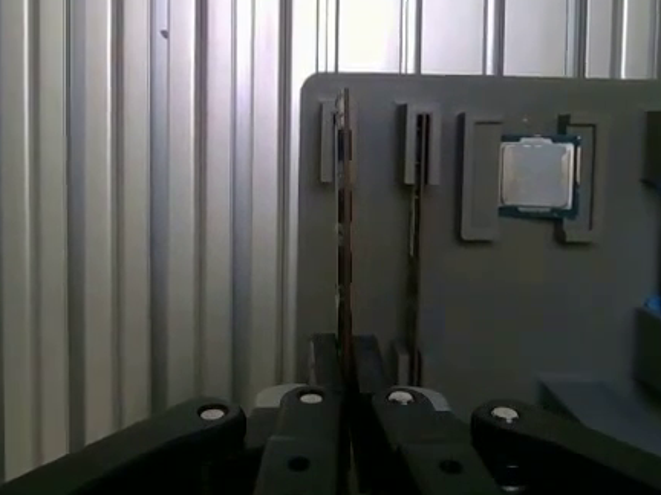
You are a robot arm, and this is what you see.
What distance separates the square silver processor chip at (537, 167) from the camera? 10.6 inches
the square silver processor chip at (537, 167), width 1.3 inches
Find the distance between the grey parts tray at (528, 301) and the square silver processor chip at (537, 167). 2.5 inches
